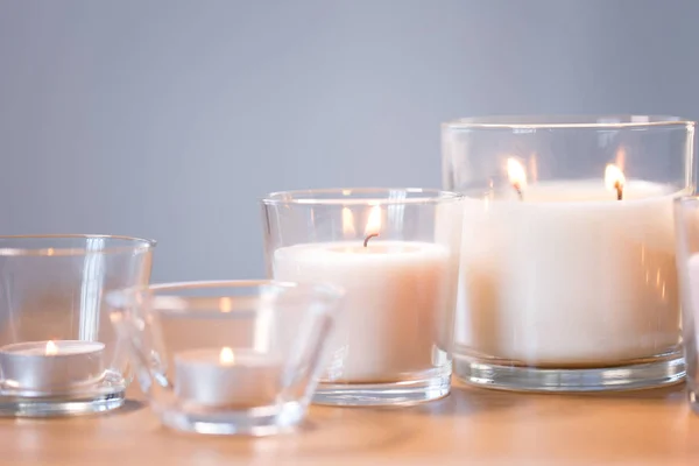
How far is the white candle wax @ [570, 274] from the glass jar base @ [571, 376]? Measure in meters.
0.04
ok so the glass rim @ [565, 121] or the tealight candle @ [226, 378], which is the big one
glass rim
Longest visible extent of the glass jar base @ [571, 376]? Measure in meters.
0.09
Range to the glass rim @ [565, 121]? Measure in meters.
0.76
